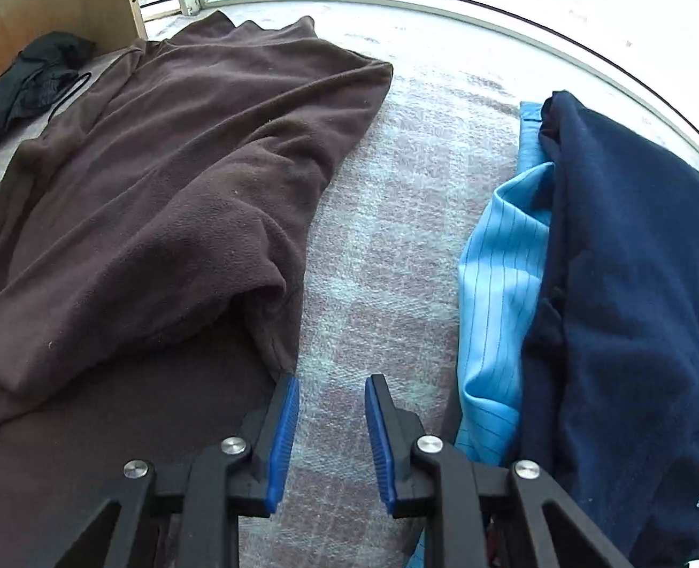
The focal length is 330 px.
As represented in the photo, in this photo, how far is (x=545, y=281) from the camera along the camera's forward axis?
10.5cm

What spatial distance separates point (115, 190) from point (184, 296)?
0.124 meters

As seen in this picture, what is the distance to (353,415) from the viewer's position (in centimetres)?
13.2

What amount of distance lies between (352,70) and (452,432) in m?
0.224

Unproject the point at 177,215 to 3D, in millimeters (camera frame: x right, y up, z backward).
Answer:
(-68, 28, -116)

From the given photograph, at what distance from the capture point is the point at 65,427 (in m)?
0.112

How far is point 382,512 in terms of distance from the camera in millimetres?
114

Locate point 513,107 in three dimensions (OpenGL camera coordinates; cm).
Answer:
(13.5, 14.4, -21.8)

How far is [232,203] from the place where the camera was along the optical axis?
0.124 m

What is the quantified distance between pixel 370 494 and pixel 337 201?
14.5 cm

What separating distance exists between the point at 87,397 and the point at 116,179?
5.65 inches

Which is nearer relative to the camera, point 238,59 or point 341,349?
point 341,349

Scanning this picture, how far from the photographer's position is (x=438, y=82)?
22.5 cm

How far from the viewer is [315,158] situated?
16.4 cm

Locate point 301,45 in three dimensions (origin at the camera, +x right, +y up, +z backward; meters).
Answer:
(-0.036, 0.199, -0.220)

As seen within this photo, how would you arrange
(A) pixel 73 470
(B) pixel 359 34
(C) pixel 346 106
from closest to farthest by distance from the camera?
(A) pixel 73 470
(C) pixel 346 106
(B) pixel 359 34

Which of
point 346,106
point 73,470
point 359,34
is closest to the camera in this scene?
point 73,470

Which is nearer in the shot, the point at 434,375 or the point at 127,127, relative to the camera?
the point at 434,375

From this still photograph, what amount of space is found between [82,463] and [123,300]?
0.311ft

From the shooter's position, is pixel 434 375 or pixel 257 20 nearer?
pixel 434 375

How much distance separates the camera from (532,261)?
0.117 m

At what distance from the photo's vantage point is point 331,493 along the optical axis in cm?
11.8

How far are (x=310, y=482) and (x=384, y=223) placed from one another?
12.9 cm
